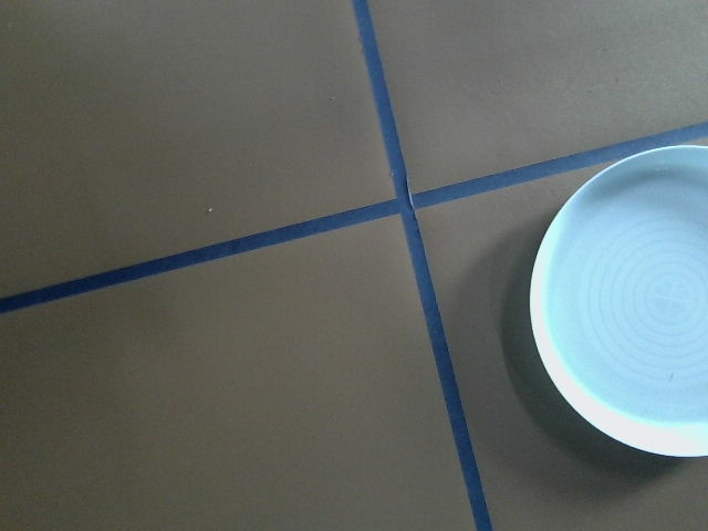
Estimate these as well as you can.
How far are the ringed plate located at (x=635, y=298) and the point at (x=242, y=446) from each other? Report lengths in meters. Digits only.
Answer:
0.275
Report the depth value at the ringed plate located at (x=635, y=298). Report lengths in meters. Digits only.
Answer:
0.333
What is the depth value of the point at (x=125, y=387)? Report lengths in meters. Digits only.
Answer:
0.358
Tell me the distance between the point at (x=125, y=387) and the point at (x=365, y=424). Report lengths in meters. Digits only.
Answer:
0.166
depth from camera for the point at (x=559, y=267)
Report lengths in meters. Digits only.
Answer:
0.333
